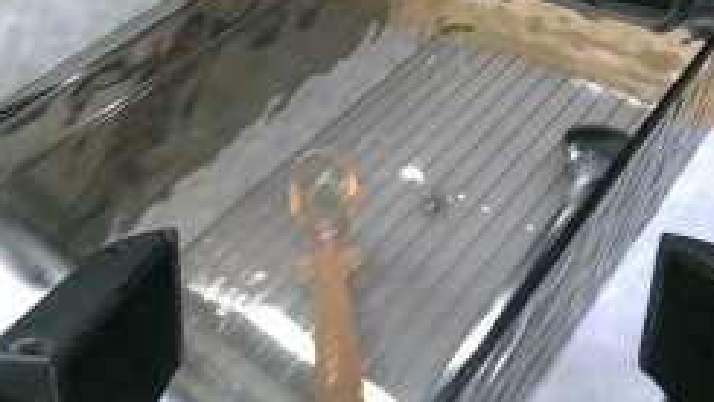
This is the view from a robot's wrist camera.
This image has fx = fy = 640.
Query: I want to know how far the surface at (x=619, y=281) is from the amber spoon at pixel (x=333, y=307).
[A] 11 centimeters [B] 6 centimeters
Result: A
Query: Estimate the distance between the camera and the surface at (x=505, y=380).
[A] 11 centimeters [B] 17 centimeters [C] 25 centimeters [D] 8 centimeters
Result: B
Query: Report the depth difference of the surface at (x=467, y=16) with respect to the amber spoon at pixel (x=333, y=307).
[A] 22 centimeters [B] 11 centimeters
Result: B
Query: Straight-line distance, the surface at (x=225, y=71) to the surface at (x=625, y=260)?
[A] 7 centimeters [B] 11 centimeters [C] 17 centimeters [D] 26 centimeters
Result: C
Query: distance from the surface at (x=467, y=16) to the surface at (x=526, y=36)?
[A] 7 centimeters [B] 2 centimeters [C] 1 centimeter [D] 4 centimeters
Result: D
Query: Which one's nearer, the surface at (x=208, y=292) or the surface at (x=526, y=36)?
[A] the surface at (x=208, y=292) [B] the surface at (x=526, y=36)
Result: A
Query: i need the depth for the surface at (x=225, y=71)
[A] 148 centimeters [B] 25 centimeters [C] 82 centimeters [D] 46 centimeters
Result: B
